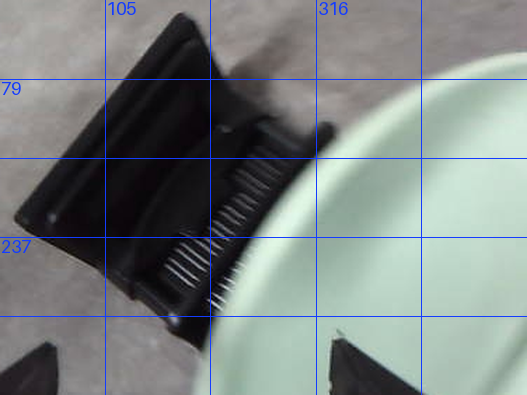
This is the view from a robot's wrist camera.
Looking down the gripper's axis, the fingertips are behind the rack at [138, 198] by 17.9 centimeters.
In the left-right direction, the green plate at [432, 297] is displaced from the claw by 8.3 centimeters right.
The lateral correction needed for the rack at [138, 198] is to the left.
